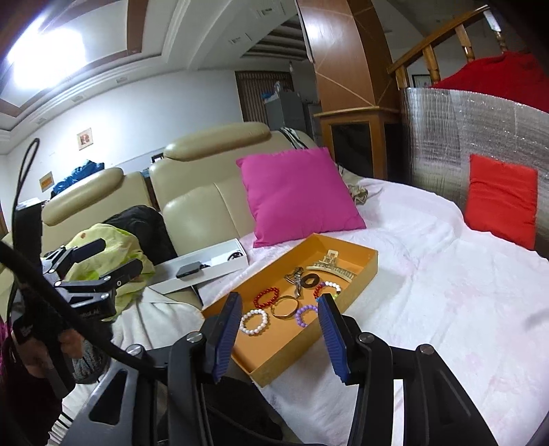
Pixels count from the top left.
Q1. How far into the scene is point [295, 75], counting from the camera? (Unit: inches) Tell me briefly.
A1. 163.8 inches or so.

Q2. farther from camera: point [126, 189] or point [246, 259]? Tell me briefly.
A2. Looks like point [126, 189].

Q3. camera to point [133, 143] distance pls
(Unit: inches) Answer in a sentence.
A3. I'd estimate 113.8 inches.

